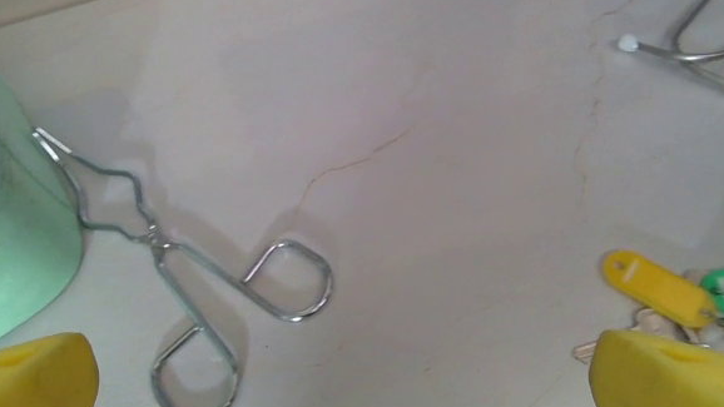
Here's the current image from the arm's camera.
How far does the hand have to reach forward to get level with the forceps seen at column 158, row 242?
0.173 meters along the approach axis.
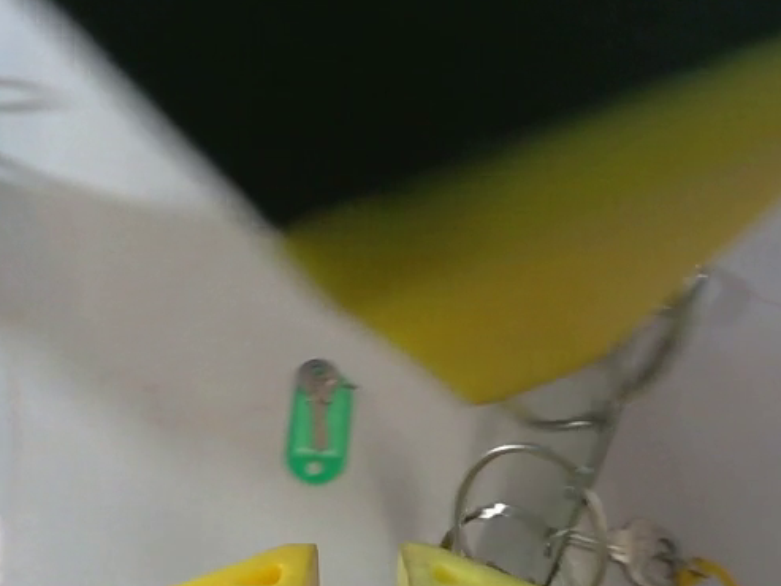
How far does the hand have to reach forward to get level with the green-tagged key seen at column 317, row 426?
0.133 meters along the approach axis.
